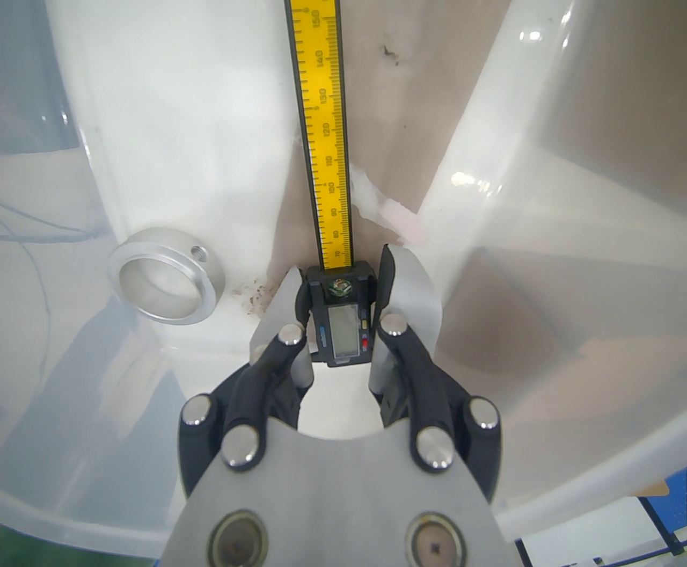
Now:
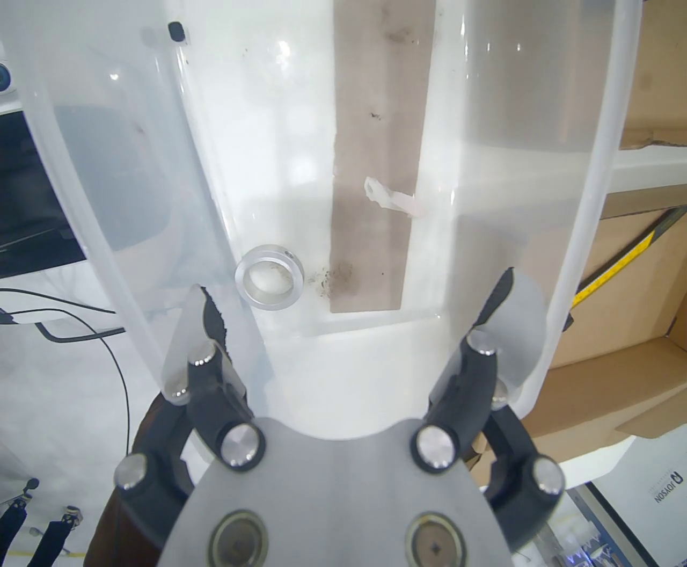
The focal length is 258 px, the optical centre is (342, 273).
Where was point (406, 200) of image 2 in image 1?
[401, 215]
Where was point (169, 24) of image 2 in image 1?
out of view
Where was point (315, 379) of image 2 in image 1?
hidden
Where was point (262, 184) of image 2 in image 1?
[160, 126]
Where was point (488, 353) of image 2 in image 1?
moved
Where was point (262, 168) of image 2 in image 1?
[163, 97]
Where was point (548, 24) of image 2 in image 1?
out of view
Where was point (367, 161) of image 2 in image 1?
[356, 134]
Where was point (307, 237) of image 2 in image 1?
[235, 232]
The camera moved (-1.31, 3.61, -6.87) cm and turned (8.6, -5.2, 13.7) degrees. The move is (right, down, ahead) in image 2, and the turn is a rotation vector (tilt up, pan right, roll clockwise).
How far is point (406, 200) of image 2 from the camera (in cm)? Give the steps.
In image 1: (401, 215)
Lens distortion: small
Corrected for the turn = (401, 215) rotated by (-8.6, 5.2, -13.7) degrees = (413, 239)
Shift in y = 239 - 200 = 39 px
Pixels from centre = 239 - 273 = -34 px
Depth = (focal length * move down - pixels from centre * move ahead) / shift = (258 * 3.61 - (-34) * (-6.87)) / 39 = (931.38 - 233.58) / 39 = 697.8 / 39 = 17.9 cm
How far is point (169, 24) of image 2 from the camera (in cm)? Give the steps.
In image 1: out of view, so can't triangulate
Estimated depth: about 12.4 cm
